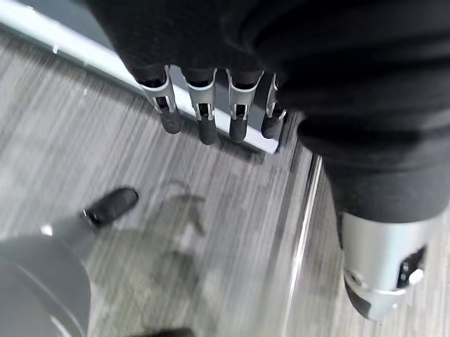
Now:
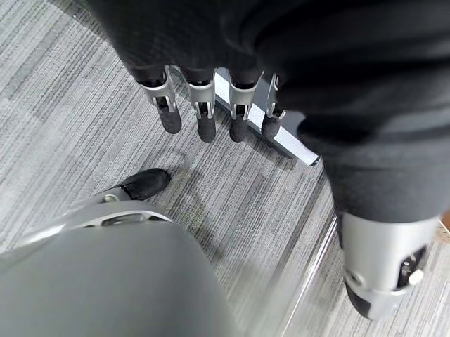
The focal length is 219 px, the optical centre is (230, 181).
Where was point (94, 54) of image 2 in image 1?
[40, 88]
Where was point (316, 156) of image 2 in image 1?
[277, 145]
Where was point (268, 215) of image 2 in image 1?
[248, 213]
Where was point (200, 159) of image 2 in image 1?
[167, 169]
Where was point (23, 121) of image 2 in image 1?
out of view
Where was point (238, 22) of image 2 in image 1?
on the gripper
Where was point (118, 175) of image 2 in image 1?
[83, 202]
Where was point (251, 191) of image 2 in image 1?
[225, 192]
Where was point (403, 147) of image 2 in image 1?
on the gripper
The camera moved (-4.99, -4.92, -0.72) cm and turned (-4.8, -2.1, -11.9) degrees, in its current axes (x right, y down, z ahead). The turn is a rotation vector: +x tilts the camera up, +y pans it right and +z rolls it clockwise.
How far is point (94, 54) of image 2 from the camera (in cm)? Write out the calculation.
Match in image 1: (40, 88)
Lens distortion: small
Corrected for the turn = (40, 88) rotated by (4.8, 2.1, 11.9) degrees = (70, 31)
Disparity in x = 70 - 94 = -24 px
Pixels from centre = 70 - 230 = -160 px
Depth = (focal length · move right - pixels from centre · move ahead) / disparity = (219 · (-4.99) - (-160) · (-0.72)) / (-24) = (-1092.81 - 115.2) / (-24) = -1208.01 / (-24) = 50.3 cm
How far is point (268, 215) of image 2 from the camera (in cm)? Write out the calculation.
Match in image 1: (248, 213)
Lens distortion: small
Corrected for the turn = (248, 213) rotated by (4.8, 2.1, 11.9) degrees = (251, 198)
Disparity in x = 251 - 268 = -17 px
Pixels from centre = 251 - 230 = 21 px
Depth = (focal length · move right - pixels from centre · move ahead) / disparity = (219 · (-4.99) - 21 · (-0.72)) / (-17) = (-1092.81 - (-15.12)) / (-17) = -1077.69 / (-17) = 63.4 cm
